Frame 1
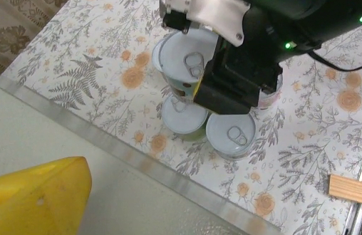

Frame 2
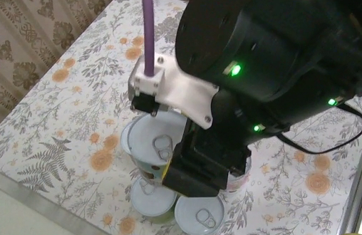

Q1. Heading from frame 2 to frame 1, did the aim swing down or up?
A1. down

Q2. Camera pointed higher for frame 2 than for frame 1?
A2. yes

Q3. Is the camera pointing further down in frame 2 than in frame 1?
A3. no

